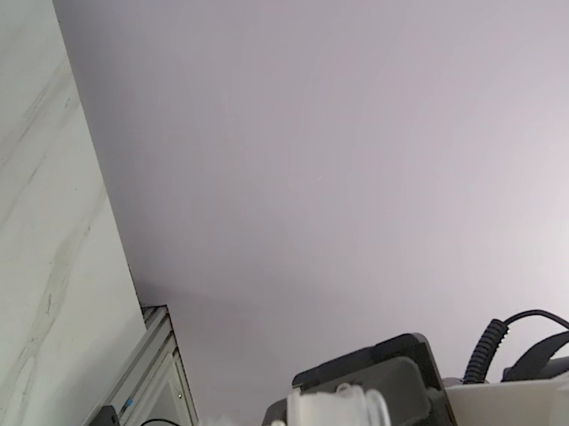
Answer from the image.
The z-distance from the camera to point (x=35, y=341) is 19.4 inches.
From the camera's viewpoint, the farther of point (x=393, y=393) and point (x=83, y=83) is point (x=83, y=83).
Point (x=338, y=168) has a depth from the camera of 27.4 inches.
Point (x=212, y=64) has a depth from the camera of 26.7 inches.
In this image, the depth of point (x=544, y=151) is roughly 25.7 inches.
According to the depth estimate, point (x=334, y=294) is 29.7 inches from the camera.
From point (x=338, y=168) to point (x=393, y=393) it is 20.8 inches.
